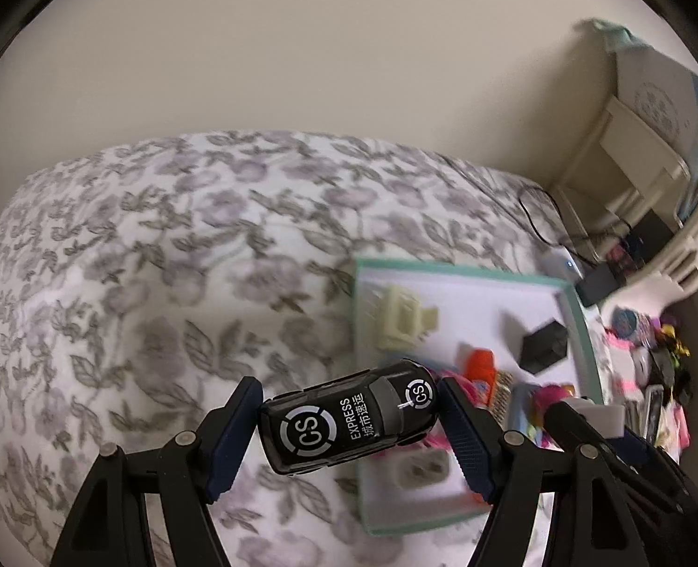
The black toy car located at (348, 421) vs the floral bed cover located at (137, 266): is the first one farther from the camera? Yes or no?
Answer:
no
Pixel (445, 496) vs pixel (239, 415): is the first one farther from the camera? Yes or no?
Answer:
yes
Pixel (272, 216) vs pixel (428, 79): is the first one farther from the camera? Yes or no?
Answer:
no
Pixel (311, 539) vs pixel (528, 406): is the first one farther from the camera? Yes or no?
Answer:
no
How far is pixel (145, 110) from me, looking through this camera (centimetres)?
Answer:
35.8 cm
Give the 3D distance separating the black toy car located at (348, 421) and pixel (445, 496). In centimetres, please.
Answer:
18.3 cm
